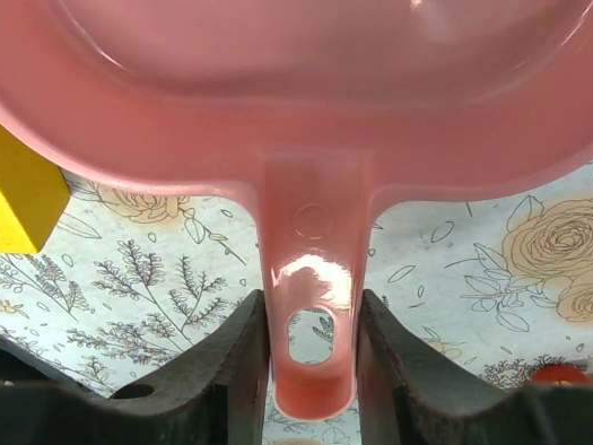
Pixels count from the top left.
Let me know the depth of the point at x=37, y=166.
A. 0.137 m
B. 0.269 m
A
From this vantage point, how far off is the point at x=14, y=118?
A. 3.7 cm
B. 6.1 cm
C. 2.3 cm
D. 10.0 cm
D
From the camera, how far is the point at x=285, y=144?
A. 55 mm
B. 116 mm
B
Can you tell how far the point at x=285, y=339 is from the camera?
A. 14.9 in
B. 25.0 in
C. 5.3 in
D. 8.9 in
C
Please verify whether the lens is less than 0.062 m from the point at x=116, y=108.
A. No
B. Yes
A
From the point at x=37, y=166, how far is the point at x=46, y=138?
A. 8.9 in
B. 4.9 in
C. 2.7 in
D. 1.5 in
D
